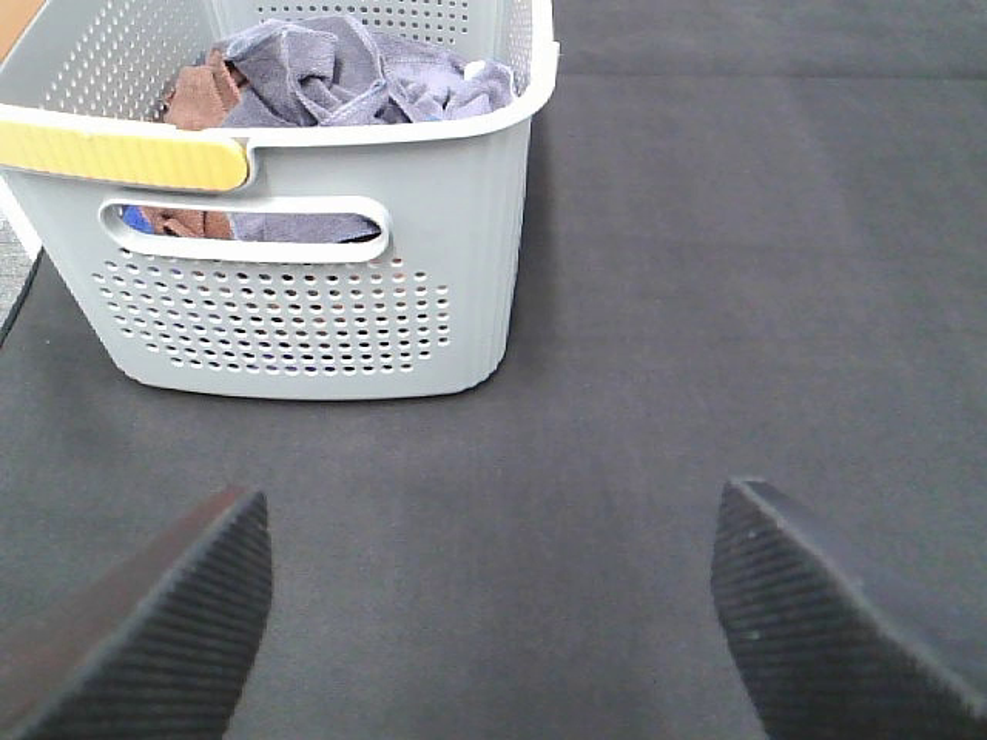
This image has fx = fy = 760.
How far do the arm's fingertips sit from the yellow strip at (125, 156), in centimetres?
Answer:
23.9 centimetres
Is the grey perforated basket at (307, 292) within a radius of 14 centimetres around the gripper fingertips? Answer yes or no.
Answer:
no
